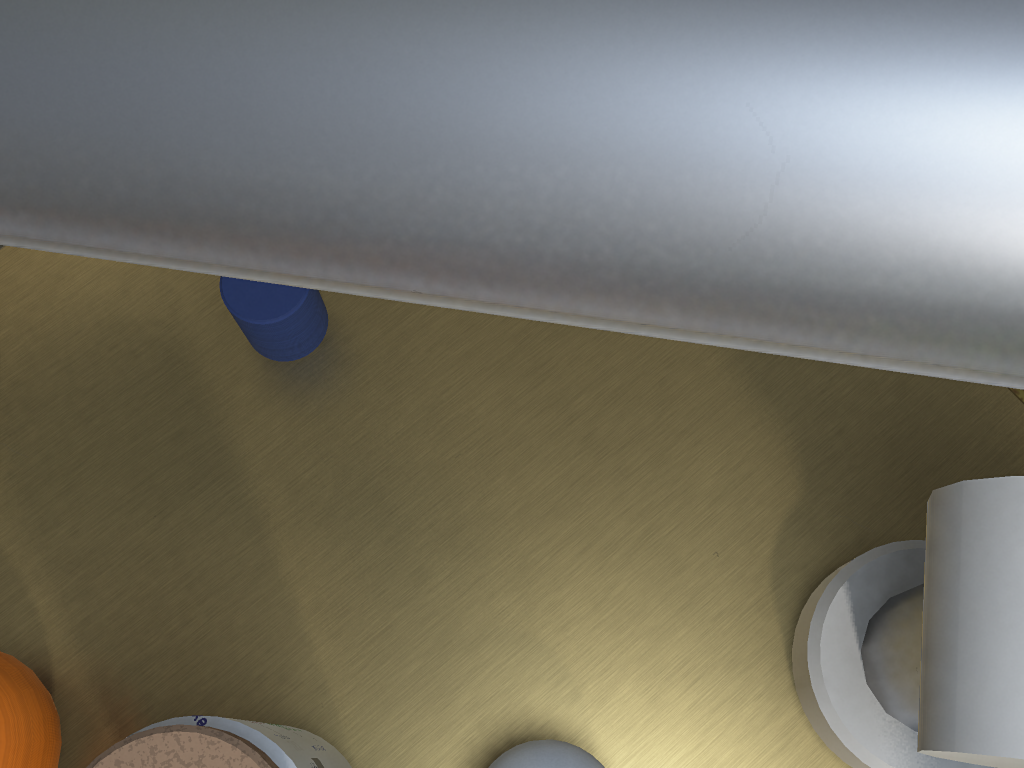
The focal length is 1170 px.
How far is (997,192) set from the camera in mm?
108

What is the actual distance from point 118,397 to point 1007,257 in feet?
1.539

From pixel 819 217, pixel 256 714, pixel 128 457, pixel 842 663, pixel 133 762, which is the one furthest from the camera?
pixel 128 457

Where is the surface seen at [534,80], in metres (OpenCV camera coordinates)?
(0.002, -0.030, 0.116)

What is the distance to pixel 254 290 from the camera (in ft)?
1.588

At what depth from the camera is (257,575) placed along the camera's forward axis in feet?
1.635

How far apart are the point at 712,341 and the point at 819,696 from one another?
35.0 cm

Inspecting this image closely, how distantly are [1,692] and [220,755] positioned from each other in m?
0.137

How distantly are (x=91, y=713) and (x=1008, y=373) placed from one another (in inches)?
17.52

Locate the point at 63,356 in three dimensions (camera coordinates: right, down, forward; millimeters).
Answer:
(-203, -12, 529)

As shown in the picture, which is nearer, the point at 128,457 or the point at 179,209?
the point at 179,209

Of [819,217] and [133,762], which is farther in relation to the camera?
[133,762]

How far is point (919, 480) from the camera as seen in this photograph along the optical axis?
50.9 centimetres

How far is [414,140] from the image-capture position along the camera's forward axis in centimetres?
12.1

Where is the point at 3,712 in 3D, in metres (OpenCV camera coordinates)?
(-0.185, 0.119, 0.424)

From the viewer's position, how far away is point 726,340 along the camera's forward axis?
13.5 cm

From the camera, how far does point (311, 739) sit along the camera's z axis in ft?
1.444

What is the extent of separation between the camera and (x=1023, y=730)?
316 millimetres

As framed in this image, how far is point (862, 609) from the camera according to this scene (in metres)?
0.458

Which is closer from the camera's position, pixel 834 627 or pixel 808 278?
pixel 808 278

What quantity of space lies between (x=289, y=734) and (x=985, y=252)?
34.8 centimetres

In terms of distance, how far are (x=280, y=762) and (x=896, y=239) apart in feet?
0.965

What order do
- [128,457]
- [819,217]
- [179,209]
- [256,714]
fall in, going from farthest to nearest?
1. [128,457]
2. [256,714]
3. [179,209]
4. [819,217]
